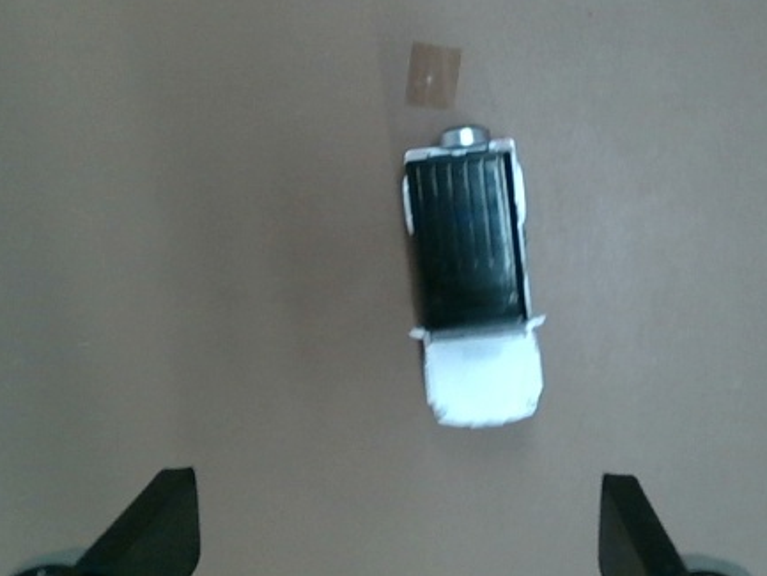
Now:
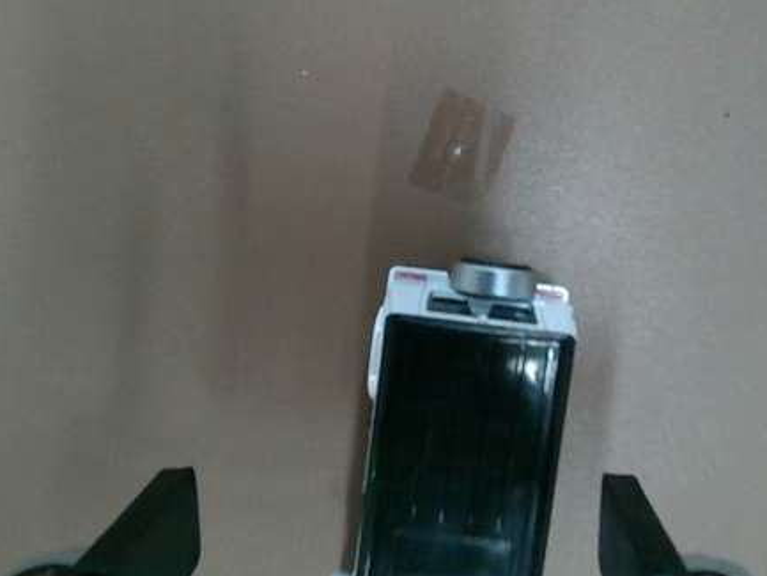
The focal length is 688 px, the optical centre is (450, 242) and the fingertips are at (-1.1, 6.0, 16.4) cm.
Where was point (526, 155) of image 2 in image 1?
[473, 71]
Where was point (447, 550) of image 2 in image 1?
[468, 282]
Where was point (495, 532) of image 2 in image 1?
[490, 265]
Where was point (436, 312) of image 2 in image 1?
[433, 156]
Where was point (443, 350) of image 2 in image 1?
[440, 175]
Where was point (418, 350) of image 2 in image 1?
[426, 179]
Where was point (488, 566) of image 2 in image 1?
[494, 284]
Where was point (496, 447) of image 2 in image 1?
[482, 227]
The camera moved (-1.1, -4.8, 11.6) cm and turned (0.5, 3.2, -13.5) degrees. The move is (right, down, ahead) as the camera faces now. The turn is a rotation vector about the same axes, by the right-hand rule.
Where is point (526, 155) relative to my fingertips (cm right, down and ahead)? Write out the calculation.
In image 1: (473, 71)
Lens distortion: small
Without the rotation = (473, 71) rotated by (-0.5, -3.2, 13.5) degrees = (473, 83)
Shift in y = 83 - 155 = -72 px
Pixels from centre = 83 - 242 = -159 px
Depth = (focal length * move down - pixels from centre * move ahead) / shift = (688 * (-4.8) - (-159) * 11.6) / (-72) = (-3302.4 - (-1844.4)) / (-72) = -1458 / (-72) = 20.2 cm
Right of the camera = (x - centre x) * depth / focal length = (526 - 450) * 20.2 / 688 = 2.2 cm
Down from the camera = (y - centre y) * depth / focal length = (155 - 242) * 20.2 / 688 = -2.6 cm
From the fingertips = (right, down, depth) - fingertips = (2.2, -2.6, 20.2) - (-1.1, 6.0, 16.4) = (3.3, -8.6, 3.8) cm
Would the fingertips close on that exact spot? no
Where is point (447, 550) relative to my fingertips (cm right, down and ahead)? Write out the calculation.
In image 1: (468, 282)
Lens distortion: small
Without the rotation = (468, 282) rotated by (-0.5, -3.2, 13.5) degrees = (419, 287)
Shift in y = 287 - 550 = -263 px
Pixels from centre = 287 - 242 = 45 px
Depth = (focal length * move down - pixels from centre * move ahead) / shift = (688 * (-4.8) - 45 * 11.6) / (-263) = (-3302.4 - 522) / (-263) = -3824.4 / (-263) = 14.5 cm
Right of the camera = (x - centre x) * depth / focal length = (447 - 450) * 14.5 / 688 = -0.1 cm
Down from the camera = (y - centre y) * depth / focal length = (550 - 242) * 14.5 / 688 = 6.5 cm
From the fingertips = (right, down, depth) - fingertips = (-0.1, 6.5, 14.5) - (-1.1, 6.0, 16.4) = (1.0, 0.5, -1.9) cm
Would the fingertips close on that exact spot? yes
